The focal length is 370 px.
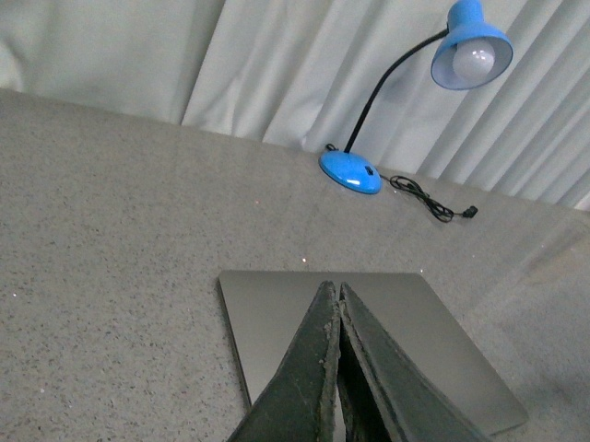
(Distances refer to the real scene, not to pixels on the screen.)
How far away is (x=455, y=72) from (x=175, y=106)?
1.527 ft

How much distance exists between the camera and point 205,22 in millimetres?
559

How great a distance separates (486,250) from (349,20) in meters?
0.50

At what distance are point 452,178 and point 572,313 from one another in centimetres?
45.5

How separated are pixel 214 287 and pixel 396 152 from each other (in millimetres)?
634

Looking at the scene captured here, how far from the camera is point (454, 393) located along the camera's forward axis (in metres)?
0.38

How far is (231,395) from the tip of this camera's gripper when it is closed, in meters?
0.24

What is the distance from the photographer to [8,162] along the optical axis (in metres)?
0.41

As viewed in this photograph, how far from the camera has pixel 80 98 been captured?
1.846 ft

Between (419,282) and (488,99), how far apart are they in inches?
21.53

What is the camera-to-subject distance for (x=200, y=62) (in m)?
0.60

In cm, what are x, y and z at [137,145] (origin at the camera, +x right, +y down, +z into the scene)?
(-23.2, -11.8, 54.0)

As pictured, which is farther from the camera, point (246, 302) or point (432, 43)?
point (432, 43)

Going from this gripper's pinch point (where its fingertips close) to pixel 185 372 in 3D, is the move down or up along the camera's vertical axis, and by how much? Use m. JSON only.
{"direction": "down", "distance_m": 0.101}

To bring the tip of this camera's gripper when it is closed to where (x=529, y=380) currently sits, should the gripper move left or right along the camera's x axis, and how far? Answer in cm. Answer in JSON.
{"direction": "right", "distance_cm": 28.2}

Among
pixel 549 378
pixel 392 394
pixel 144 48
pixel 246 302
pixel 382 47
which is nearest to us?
pixel 392 394

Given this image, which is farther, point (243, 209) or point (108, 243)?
point (243, 209)

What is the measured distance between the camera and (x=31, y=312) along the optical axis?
0.938 ft

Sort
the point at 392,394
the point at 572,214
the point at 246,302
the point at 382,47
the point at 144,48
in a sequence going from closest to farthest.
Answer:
the point at 392,394 → the point at 246,302 → the point at 144,48 → the point at 382,47 → the point at 572,214

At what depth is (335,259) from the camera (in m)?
0.51

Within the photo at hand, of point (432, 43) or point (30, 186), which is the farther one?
point (432, 43)

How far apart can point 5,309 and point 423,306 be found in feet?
1.45

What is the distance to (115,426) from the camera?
24.7 cm

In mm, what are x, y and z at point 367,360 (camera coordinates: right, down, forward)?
(14, 26, 70)

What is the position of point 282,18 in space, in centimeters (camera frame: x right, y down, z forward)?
(-2.0, -34.4, 60.6)

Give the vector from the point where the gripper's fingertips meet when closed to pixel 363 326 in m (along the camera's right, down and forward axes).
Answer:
(0.004, 0.003, -0.023)

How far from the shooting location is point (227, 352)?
12.84 inches
